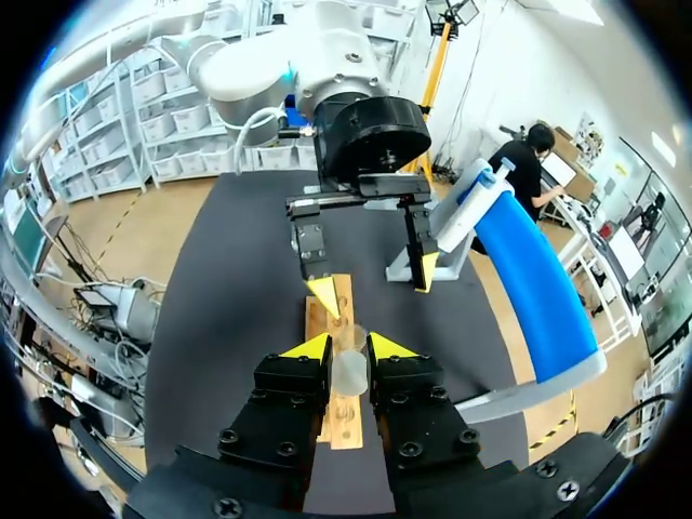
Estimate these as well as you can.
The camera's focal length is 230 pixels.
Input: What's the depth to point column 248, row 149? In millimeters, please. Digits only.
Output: 1667
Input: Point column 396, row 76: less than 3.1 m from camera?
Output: yes
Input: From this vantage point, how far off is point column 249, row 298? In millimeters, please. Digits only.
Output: 379
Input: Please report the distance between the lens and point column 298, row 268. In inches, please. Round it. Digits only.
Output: 17
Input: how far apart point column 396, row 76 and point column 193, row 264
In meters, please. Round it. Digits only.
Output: 2.14
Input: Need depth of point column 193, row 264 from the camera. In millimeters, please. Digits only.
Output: 402
